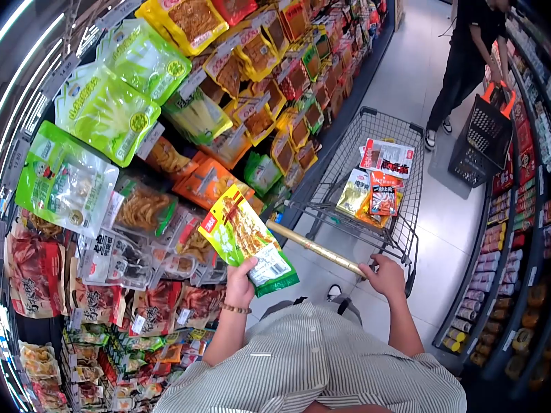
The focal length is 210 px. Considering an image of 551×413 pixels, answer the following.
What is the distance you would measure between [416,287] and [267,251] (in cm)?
150.9

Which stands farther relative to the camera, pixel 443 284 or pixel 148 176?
pixel 443 284

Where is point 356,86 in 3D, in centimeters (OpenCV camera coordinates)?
(81.7, -119.7, 176.1)

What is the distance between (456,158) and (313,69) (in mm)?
1303

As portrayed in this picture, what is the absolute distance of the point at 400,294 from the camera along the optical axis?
1.430ft

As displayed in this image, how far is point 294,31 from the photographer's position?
2.614 feet

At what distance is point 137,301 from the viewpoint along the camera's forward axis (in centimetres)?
73.5

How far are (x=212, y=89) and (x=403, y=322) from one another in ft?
3.352

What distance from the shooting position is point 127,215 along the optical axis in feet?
1.891

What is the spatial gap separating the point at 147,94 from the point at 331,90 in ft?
4.365

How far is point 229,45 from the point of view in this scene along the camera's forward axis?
502mm

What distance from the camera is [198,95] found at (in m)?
0.601

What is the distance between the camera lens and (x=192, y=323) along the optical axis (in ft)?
3.631

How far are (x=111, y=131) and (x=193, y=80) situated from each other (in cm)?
25.8

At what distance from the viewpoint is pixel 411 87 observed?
1691 mm

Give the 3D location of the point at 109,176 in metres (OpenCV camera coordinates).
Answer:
(-0.424, -0.077, 0.416)

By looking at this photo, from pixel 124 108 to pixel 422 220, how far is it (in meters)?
1.803

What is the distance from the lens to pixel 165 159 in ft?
2.223

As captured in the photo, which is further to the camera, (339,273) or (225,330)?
(339,273)

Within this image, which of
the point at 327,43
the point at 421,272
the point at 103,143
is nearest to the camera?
the point at 103,143

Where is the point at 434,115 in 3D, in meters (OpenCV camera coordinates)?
(1.257, -0.713, 1.200)

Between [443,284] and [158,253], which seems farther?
[443,284]

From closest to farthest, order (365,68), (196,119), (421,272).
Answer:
(196,119) < (421,272) < (365,68)
